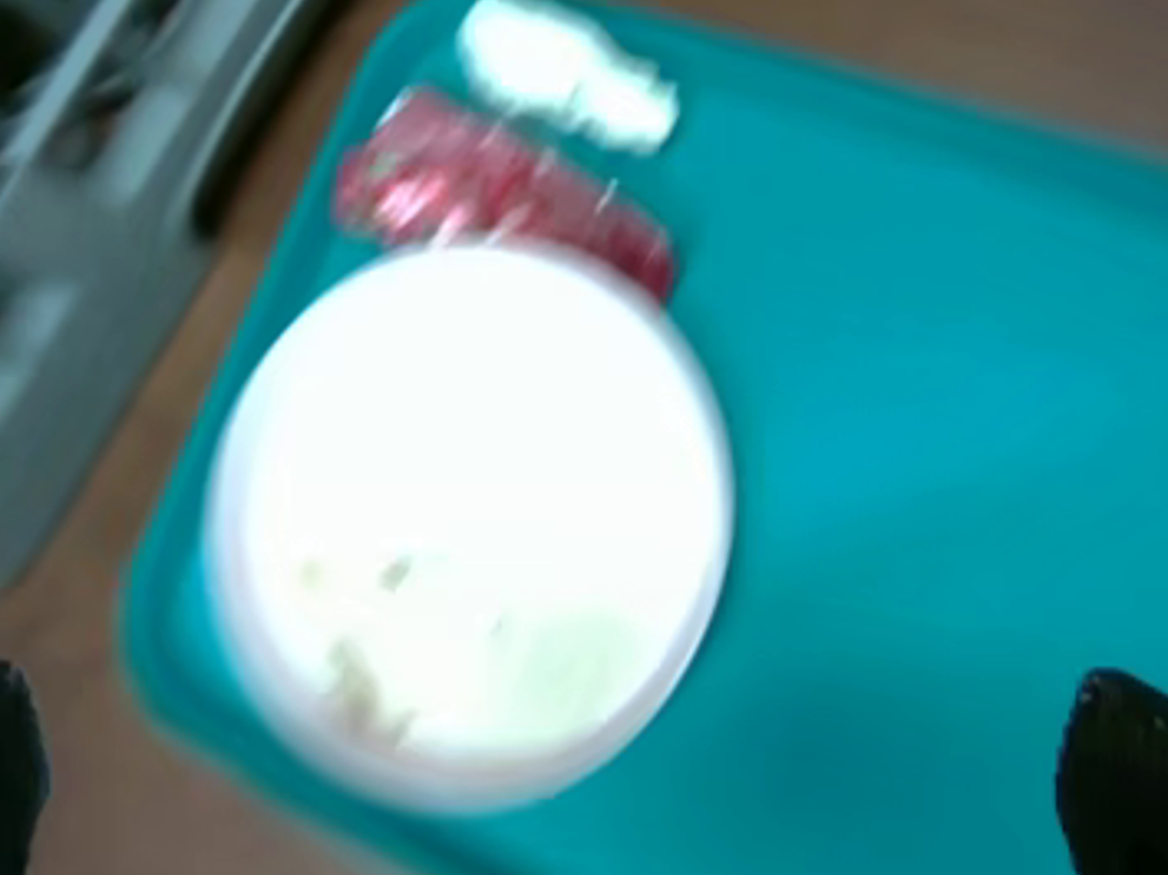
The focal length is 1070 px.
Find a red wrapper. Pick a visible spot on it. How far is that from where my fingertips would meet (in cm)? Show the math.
Where the fingertips would meet: at (542, 726), depth ≈ 9.5 cm
Red wrapper: at (447, 176), depth ≈ 39.4 cm
Forward = object depth - fingertip depth = 39.4 - 9.5 = 29.9 cm
Right of the fingertips ≈ -3.6 cm
Down from the fingertips ≈ -9.2 cm
Straight-line distance = √(forward² + right² + down²) = √(29.9² + (-3.6)² + (-9.2)²) = 31.5 cm
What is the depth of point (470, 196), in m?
0.390
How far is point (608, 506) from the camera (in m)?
0.362
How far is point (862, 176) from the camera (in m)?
0.371
